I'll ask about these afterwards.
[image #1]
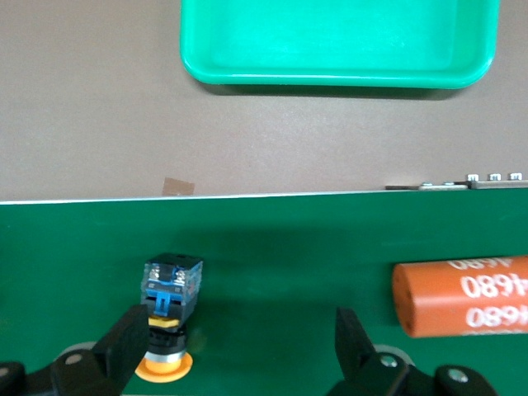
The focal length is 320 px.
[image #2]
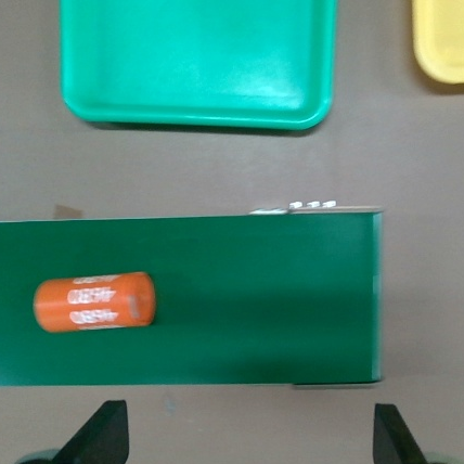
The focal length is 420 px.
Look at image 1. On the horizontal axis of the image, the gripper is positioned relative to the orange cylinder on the left.
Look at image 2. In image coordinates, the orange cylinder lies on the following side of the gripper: left.
